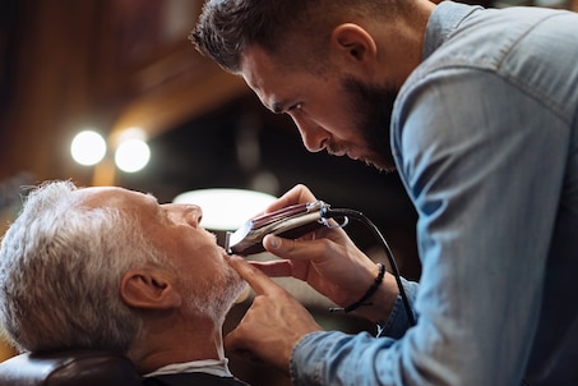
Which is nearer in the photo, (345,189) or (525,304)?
(525,304)

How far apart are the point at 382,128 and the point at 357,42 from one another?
140 millimetres

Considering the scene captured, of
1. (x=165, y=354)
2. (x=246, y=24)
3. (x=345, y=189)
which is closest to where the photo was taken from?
(x=246, y=24)

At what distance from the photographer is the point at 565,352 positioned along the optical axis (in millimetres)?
1360

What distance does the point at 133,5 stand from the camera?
5961 mm

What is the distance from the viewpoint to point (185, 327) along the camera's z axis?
75.0 inches

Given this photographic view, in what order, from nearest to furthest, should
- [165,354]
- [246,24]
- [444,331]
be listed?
[444,331] → [246,24] → [165,354]

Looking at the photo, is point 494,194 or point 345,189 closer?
point 494,194

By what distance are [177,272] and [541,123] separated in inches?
35.0

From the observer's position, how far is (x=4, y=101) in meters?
6.91

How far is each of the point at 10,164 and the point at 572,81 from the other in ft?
19.3

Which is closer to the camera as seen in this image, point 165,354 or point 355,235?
point 165,354

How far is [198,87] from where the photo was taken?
17.1 ft

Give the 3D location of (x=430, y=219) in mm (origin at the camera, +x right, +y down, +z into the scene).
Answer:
(166, 31, 1202)

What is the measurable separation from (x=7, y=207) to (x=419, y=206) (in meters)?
5.60

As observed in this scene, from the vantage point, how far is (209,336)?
6.33ft

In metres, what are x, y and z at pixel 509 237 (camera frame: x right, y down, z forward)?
(0.25, 0.05, 1.17)

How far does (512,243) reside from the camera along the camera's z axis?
1172 millimetres

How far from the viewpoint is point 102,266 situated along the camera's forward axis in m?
1.82

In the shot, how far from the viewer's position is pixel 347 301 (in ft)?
5.82

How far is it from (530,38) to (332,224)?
542mm

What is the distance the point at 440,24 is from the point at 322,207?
37cm

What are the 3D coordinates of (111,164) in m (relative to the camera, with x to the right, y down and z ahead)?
(-0.98, -0.16, 5.73)
